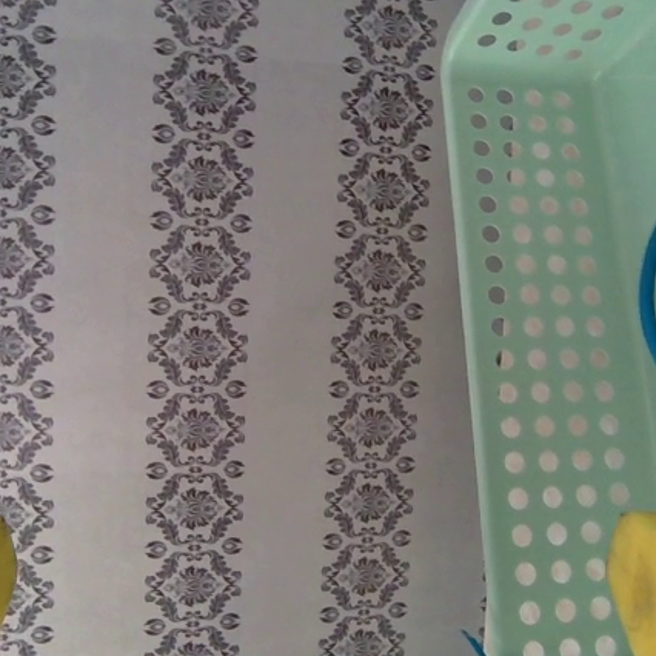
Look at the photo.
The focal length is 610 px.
Question: Should a stitched panorama frame go on the left or right edge to reveal more space on the side of the gripper opposite the grey floral wallpaper @ (139, 290)?
Answer: Right

Question: If the arm reached for the image centre instead of the grey floral wallpaper @ (139, 290), which way would it need to shift to reach the grey floral wallpaper @ (139, 290), right or left?
Answer: Left

Question: To centre the pale green basket @ (613, 66) in a zoomed-in view, which direction should the image itself be dragged, right or left?
Answer: Left

